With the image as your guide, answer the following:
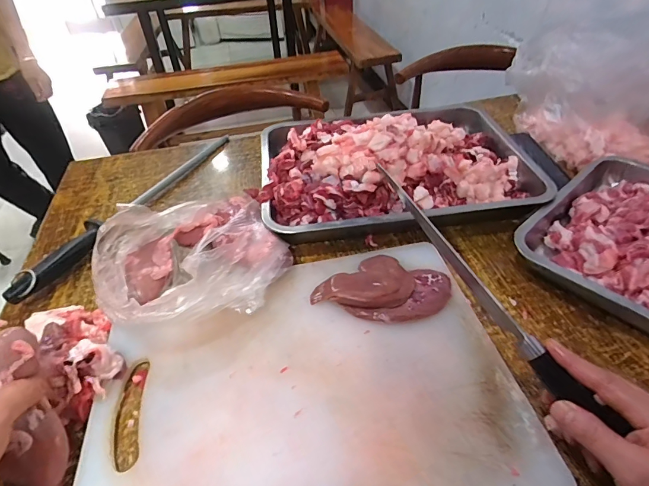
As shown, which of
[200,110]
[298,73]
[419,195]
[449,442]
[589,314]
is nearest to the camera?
[449,442]

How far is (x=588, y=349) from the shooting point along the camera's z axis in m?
0.394

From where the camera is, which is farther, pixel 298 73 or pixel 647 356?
pixel 298 73

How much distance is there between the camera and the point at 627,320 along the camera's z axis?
16.06 inches

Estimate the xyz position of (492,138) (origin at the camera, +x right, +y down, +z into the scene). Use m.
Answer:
(0.276, -0.172, 0.633)

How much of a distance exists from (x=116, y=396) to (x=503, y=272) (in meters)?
0.443

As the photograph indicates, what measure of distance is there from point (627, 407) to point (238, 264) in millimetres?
375

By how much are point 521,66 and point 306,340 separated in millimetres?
722

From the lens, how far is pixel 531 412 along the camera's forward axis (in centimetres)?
33.8

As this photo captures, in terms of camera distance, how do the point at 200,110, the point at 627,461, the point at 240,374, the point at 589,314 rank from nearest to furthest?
1. the point at 627,461
2. the point at 240,374
3. the point at 589,314
4. the point at 200,110

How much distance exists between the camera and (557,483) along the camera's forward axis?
29.9cm

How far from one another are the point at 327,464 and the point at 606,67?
0.656 meters

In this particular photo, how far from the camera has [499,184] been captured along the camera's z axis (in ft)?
1.721

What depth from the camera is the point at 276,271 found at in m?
0.441

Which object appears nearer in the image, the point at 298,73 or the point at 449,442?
the point at 449,442

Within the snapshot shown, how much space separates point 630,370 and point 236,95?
83.6 centimetres

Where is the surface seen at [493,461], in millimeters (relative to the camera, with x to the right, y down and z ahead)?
(137, 177, 313)

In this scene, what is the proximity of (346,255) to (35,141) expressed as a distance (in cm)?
139.8

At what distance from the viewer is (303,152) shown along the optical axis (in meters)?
0.579

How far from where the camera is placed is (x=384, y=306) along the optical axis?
415 millimetres

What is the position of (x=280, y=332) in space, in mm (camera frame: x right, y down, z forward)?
(-47, 95, 412)

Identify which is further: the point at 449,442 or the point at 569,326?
the point at 569,326

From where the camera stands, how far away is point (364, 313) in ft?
1.381
